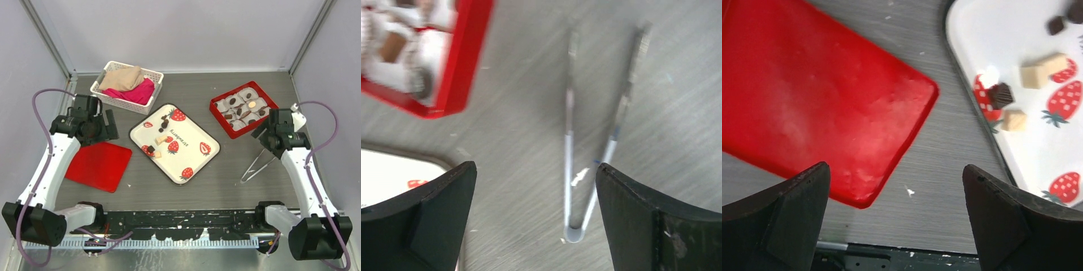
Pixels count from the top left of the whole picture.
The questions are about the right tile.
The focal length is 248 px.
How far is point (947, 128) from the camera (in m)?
0.331
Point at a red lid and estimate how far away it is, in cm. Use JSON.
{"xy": [805, 103], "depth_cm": 30.0}
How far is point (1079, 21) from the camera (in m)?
0.282
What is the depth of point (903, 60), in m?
0.297
